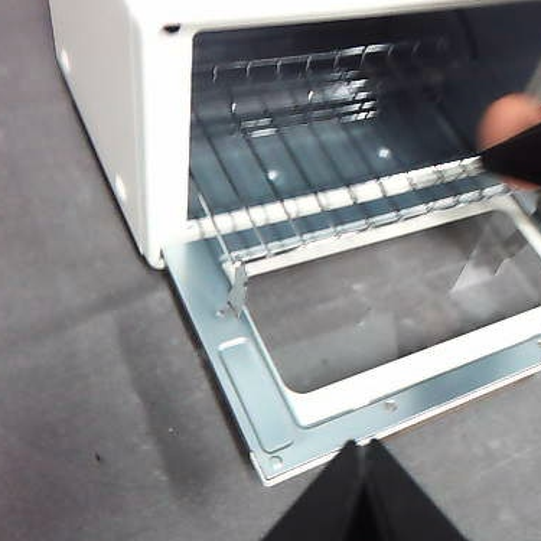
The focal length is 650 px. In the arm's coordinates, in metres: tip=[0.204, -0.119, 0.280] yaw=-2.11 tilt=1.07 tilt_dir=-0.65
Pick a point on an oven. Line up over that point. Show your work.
Oven: pixel (137, 82)
Spot straight below the gripper: below the image
Offset right in the image ≈ -0.093 m
Offset up in the image ≈ 0.215 m
Image right, in the arm's axes = (cos(yaw), sin(yaw)) = (cos(-2.11), sin(-2.11)) = (-0.513, -0.858)
Image up, in the arm's axes = (-sin(yaw), cos(yaw)) = (0.858, -0.513)
Move = offset right * image right + offset up * image up = -0.093 * (-0.513, -0.858) + 0.215 * (0.858, -0.513) = (0.232, -0.031) m
New position = tip + move = (0.204, -0.119) + (0.232, -0.031) = (0.436, -0.150) m
Length of the move = sqrt(0.232^2 + (-0.031)^2) = 0.234 m
Lined up before the move (within 0.02 m)? 0.234 >= 0.02, so no
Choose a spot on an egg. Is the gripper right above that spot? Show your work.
Egg: pixel (515, 117)
Spot straight below the gripper: below the image
Offset right in the image ≈ 0.111 m
Offset up in the image ≈ 0.281 m
Image right, in the arm's axes = (cos(yaw), sin(yaw)) = (cos(-2.11), sin(-2.11)) = (-0.513, -0.858)
Image up, in the arm's axes = (-sin(yaw), cos(yaw)) = (0.858, -0.513)
Move = offset right * image right + offset up * image up = 0.111 * (-0.513, -0.858) + 0.281 * (0.858, -0.513) = (0.184, -0.239) m
New position = tip + move = (0.204, -0.119) + (0.184, -0.239) = (0.388, -0.358) m
Length of the move = sqrt(0.184^2 + (-0.239)^2) = 0.302 m
Lined up (within 0.02 m)? 0.302 >= 0.02, so no
